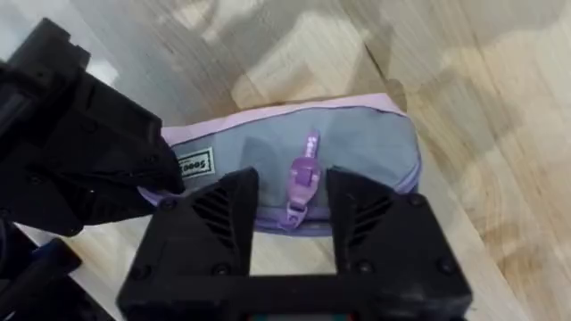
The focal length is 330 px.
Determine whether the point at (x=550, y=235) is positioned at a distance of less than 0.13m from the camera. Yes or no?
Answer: no
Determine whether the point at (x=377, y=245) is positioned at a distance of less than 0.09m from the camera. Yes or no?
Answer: no
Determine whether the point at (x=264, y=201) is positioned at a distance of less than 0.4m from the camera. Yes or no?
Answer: yes
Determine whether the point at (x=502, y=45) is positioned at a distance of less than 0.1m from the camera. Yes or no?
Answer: no
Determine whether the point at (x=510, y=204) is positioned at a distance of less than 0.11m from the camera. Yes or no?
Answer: no
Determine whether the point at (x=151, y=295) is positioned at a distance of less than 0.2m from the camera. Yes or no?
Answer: yes
